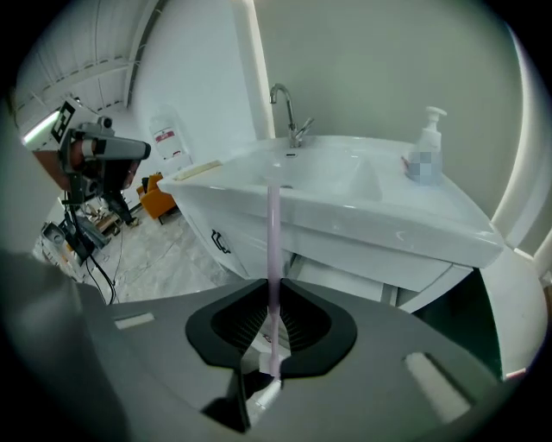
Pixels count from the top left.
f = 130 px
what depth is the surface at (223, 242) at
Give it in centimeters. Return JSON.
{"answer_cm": 49}
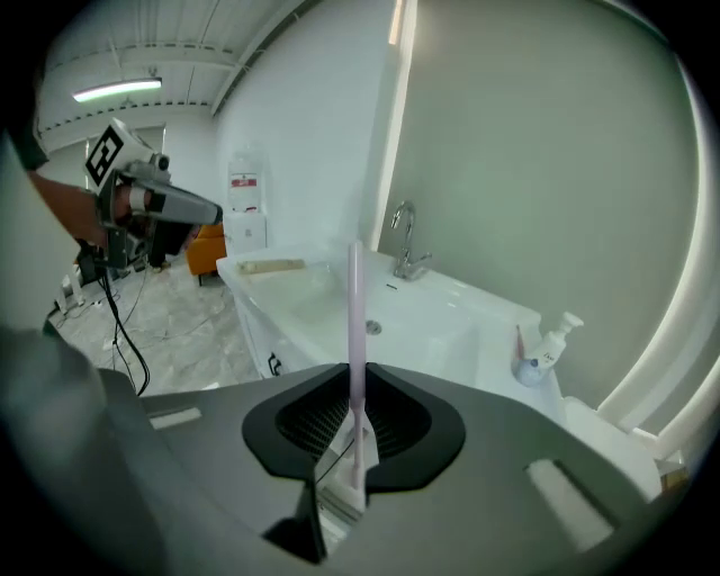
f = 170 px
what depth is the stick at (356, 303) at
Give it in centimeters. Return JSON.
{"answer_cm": 12}
